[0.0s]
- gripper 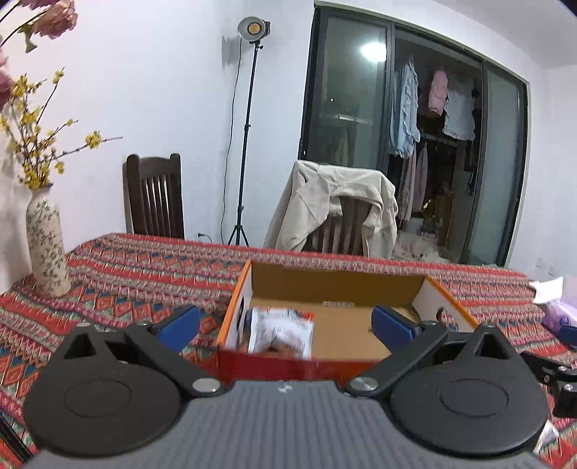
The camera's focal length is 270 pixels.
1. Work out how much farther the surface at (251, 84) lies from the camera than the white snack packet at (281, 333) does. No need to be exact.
52 inches
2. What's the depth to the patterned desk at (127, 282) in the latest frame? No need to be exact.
17 inches
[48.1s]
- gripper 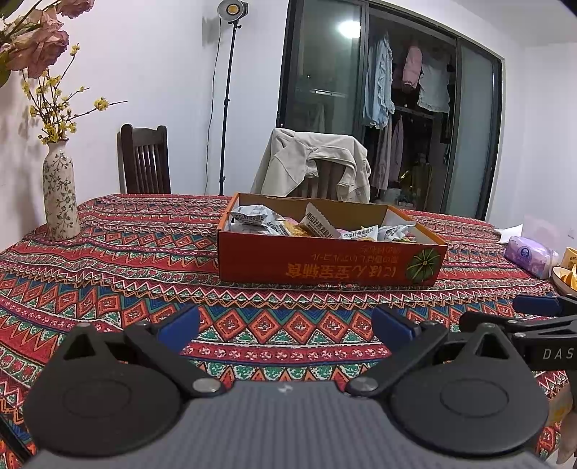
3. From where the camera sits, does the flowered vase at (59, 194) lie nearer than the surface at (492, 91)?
Yes
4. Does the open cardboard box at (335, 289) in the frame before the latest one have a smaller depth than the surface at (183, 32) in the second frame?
Yes
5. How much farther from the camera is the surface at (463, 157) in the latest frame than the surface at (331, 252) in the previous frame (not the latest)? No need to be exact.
35 inches
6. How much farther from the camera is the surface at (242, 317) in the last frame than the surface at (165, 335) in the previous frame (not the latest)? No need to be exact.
7 inches
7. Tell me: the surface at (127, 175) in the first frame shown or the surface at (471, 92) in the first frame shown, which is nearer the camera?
The surface at (127, 175) in the first frame shown
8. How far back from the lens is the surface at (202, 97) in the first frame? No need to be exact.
50 inches
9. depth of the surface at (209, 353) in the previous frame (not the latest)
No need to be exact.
12 inches
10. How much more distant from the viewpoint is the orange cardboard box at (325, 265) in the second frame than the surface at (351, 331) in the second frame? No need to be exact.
3 inches
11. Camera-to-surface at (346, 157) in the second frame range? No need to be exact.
50 inches
